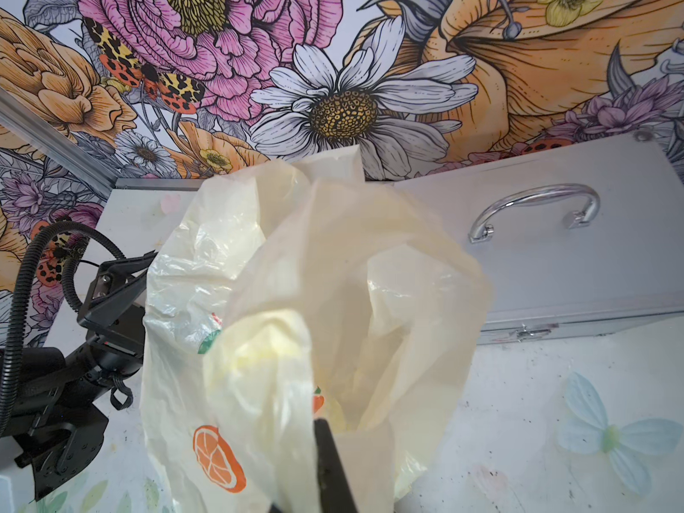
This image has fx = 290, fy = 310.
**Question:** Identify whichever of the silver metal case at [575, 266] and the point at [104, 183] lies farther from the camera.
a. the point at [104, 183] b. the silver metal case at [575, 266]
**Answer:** a

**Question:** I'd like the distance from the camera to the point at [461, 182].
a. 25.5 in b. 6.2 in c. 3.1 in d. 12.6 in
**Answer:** d

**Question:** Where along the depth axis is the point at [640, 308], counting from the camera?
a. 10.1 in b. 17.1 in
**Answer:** a

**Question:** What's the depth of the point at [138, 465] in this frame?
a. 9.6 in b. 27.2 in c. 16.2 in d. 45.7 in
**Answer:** c

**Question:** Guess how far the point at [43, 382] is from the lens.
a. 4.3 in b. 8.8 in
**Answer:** b

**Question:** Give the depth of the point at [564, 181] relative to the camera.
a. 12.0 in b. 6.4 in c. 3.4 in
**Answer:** a

